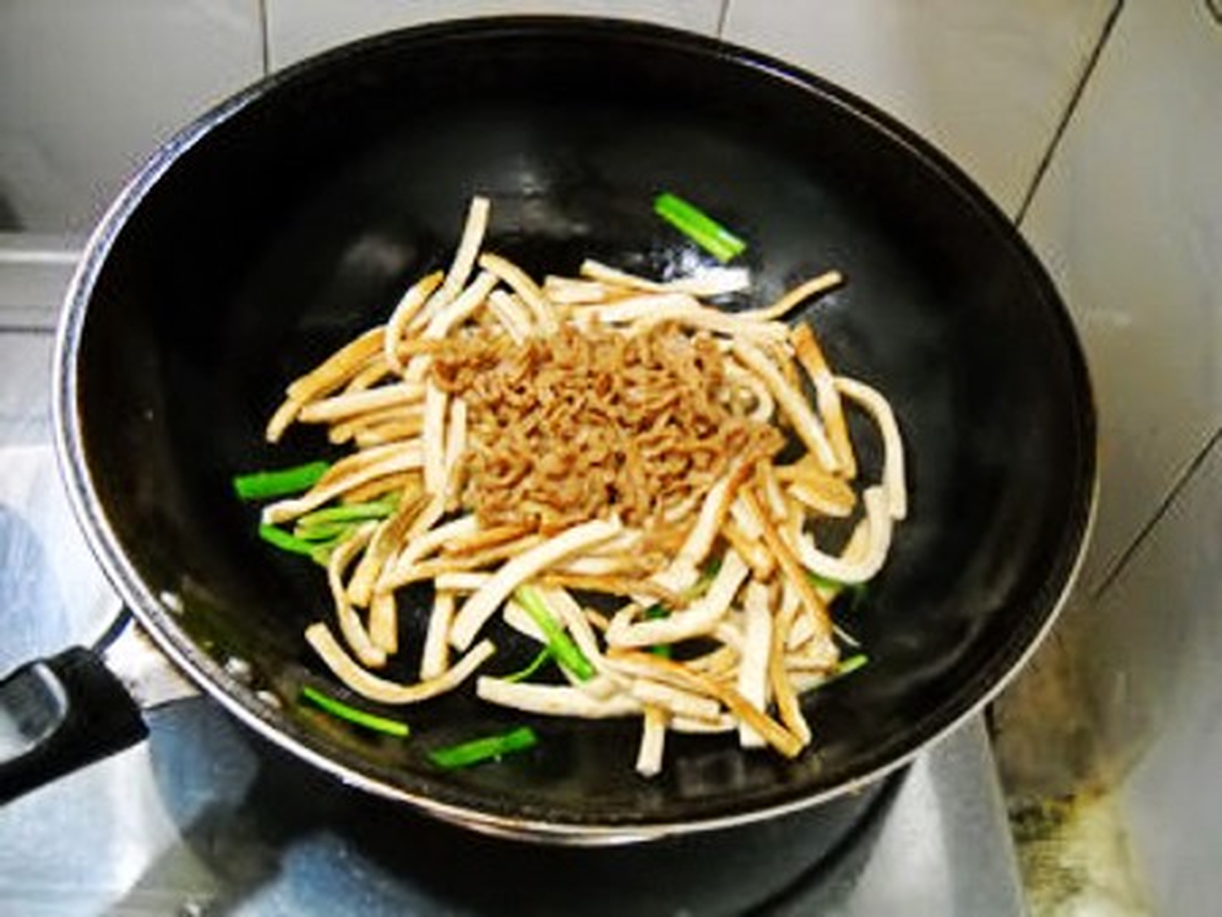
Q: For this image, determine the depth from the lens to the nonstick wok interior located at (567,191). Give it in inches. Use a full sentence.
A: The nonstick wok interior located at (567,191) appears at a camera distance of 31.4 inches.
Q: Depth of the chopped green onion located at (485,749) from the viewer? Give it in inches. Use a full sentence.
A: Looking through the camera, the chopped green onion located at (485,749) is about 26.0 inches away.
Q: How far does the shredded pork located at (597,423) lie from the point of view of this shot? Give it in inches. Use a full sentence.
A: In this image, the depth of the shredded pork located at (597,423) is roughly 29.0 inches.
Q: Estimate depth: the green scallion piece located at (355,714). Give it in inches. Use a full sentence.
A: The green scallion piece located at (355,714) has a depth from the camera of 25.9 inches.
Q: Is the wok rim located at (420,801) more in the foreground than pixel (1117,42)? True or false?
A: True
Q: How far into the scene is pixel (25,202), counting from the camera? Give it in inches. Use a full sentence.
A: The estimated depth of pixel (25,202) from the camera is 35.4 inches.
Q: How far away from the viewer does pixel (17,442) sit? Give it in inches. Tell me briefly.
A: Pixel (17,442) lies at roughly 30.0 inches from the camera.
